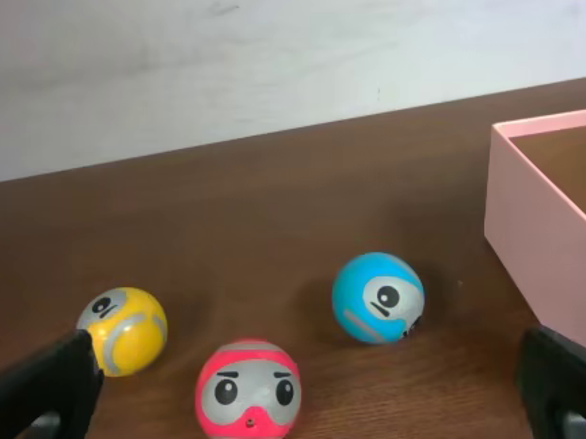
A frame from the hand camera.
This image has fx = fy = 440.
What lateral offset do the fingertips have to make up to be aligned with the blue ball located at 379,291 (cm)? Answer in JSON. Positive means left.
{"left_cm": -4.0}
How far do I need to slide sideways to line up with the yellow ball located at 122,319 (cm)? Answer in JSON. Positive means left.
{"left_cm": 11.9}
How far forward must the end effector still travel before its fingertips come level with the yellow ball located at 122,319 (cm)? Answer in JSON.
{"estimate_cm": 14.3}
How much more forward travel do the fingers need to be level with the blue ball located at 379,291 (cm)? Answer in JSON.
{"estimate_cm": 14.1}
